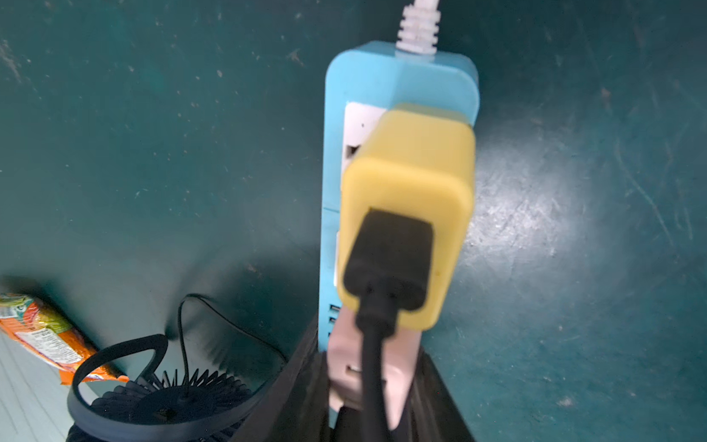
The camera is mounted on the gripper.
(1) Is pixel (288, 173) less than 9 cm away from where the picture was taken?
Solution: No
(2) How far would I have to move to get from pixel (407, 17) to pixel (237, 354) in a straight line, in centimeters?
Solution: 28.7 cm
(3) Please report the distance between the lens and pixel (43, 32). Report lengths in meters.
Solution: 0.162 m
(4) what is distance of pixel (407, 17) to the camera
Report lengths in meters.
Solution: 0.087 m
